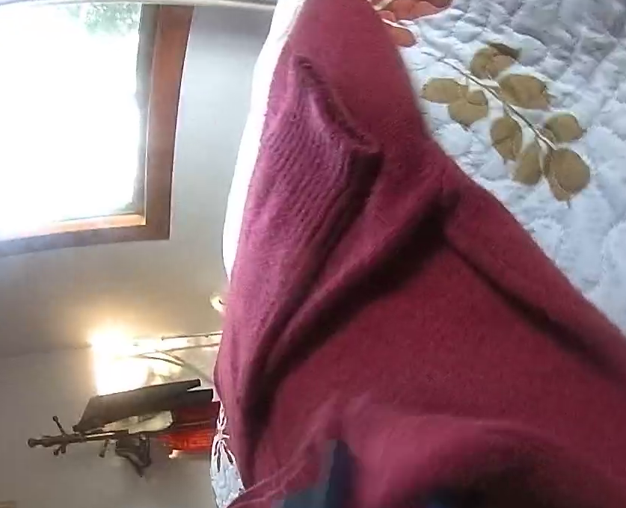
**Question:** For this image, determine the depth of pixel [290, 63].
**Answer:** I'd estimate 0.8 ft.

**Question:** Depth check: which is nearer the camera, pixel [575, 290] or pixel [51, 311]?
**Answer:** Pretty sure it's pixel [575, 290].

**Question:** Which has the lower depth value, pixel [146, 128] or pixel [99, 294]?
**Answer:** It's pixel [146, 128].

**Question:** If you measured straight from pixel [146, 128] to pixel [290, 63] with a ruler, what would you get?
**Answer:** Roughly 6.6 ft.

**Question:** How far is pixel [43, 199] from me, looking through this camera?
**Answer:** Its depth is about 7.3 ft.

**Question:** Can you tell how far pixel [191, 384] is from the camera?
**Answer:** Approximately 7.9 ft.

